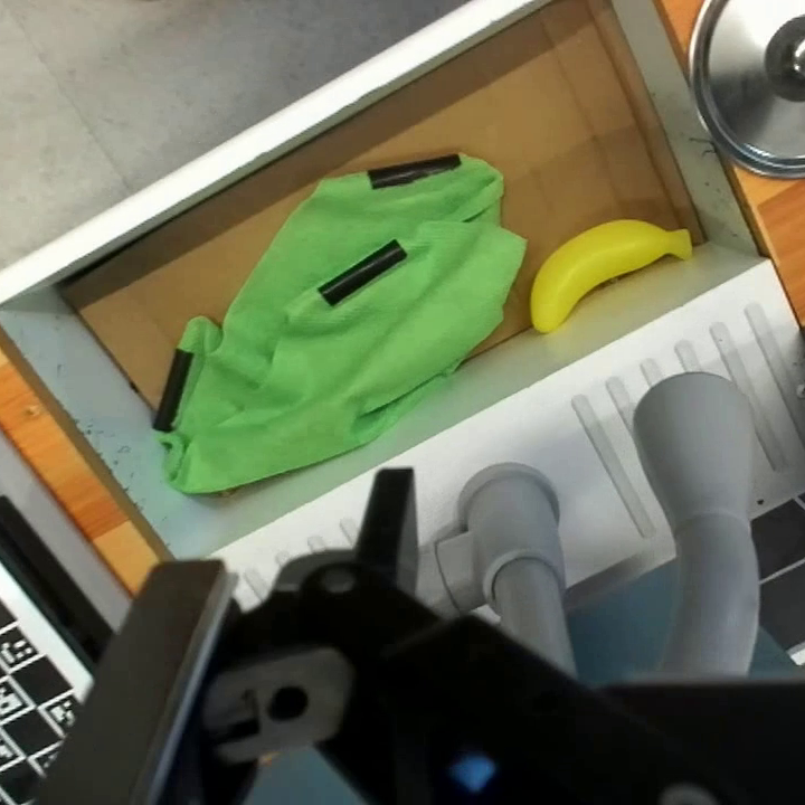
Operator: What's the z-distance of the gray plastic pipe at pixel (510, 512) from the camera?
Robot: 38.0 cm, roughly.
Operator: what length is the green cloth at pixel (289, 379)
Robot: It's about 25.4 cm long.
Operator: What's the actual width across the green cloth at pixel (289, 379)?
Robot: It measures about 11.7 cm.
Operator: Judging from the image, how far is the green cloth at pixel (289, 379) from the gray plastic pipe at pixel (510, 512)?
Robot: 16.6 cm or so.
